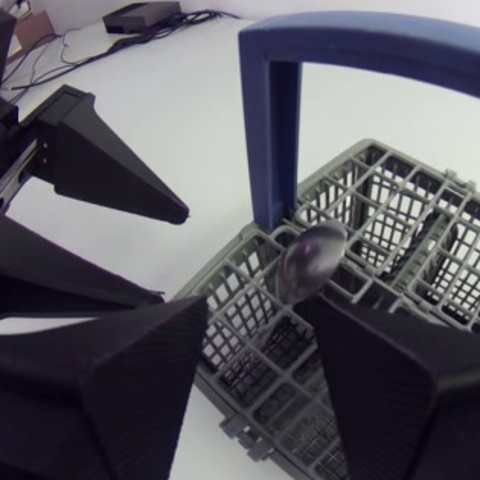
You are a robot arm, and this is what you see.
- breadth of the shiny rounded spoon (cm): 2
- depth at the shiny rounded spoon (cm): 14
